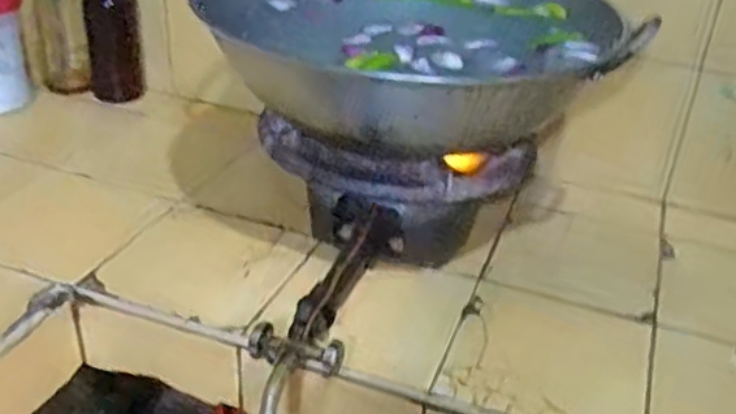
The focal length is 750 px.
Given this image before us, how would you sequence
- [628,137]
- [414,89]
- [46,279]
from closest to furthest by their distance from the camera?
[414,89] → [46,279] → [628,137]

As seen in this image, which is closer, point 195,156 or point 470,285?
point 470,285

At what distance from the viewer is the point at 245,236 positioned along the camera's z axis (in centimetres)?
92.7

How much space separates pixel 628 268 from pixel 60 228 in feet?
2.452

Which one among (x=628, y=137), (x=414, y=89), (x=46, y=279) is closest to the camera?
(x=414, y=89)

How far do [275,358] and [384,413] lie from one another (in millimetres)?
158

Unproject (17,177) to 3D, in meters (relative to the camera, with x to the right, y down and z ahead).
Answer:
(-0.472, -0.039, 1.046)

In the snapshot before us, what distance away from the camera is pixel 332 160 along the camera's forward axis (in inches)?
30.80

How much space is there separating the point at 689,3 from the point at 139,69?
2.810 feet

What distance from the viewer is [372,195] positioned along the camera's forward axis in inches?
29.85

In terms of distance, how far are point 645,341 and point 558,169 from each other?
1.057 feet

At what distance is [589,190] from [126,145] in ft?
2.198

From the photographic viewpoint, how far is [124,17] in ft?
4.000

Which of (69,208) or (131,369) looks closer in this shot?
(131,369)

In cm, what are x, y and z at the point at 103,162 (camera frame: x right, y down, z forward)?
(-37.5, -6.4, 109.3)

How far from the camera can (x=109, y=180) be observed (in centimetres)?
108.6

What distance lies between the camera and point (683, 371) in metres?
0.740

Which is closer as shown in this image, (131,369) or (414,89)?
(414,89)

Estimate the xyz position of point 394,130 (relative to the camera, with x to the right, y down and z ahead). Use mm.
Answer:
(27, -75, 742)

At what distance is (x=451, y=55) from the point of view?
724mm

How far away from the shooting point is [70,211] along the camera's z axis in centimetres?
105.2

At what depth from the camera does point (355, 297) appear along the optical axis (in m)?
0.826

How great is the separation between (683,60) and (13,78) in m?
0.954
